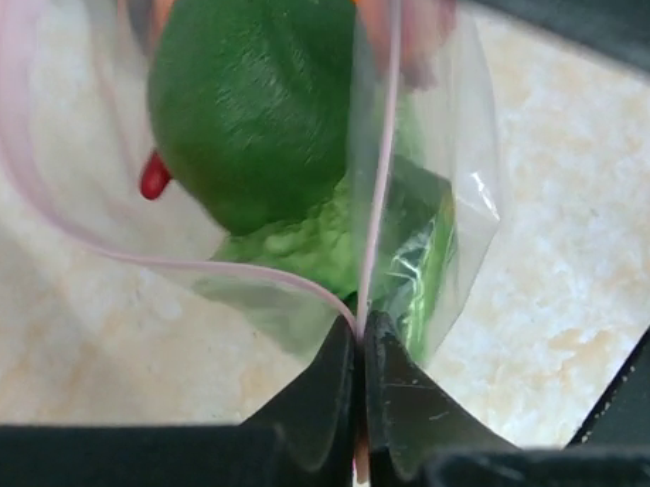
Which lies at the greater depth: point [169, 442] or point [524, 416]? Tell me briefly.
It would be point [524, 416].

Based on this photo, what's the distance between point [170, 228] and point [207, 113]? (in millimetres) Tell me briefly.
Somewhere around 236 millimeters.

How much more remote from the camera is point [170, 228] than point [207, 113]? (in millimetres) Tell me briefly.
225 millimeters, approximately.

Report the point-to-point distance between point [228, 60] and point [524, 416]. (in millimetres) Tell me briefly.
Straight line: 325 millimeters.

